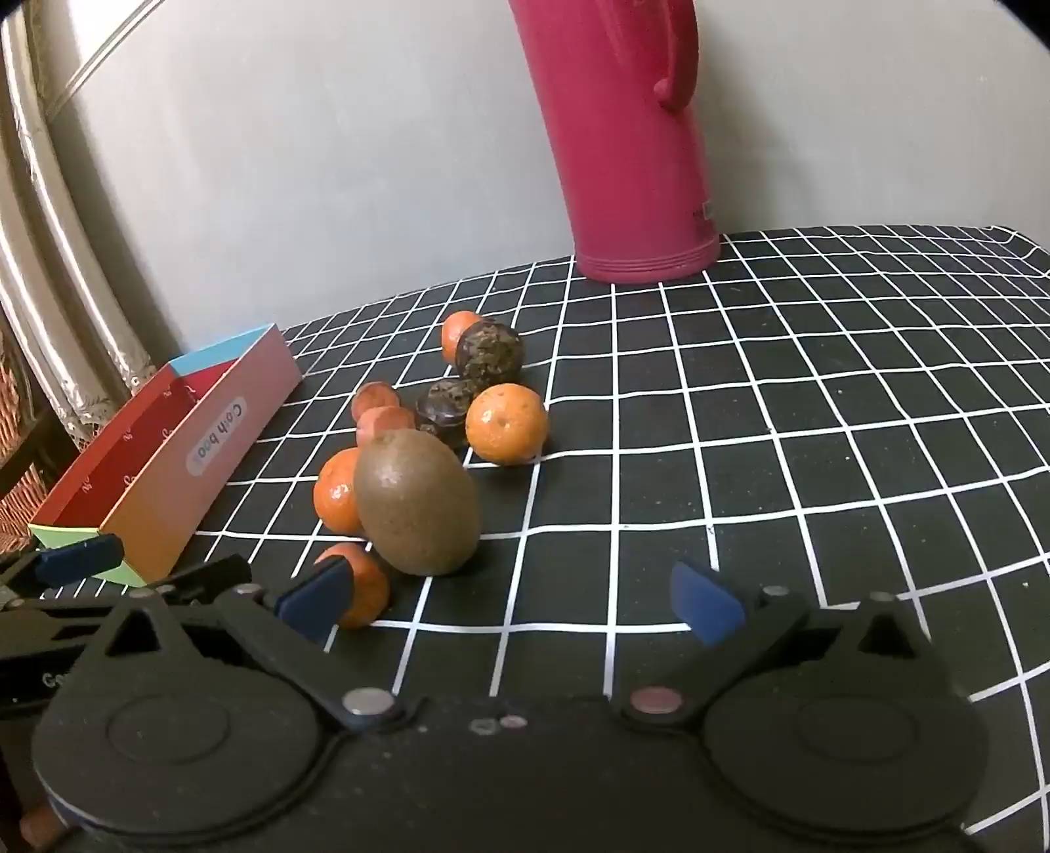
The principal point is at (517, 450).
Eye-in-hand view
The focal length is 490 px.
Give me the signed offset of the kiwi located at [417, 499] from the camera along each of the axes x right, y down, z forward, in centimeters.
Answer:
(-3.3, 2.0, 17.0)
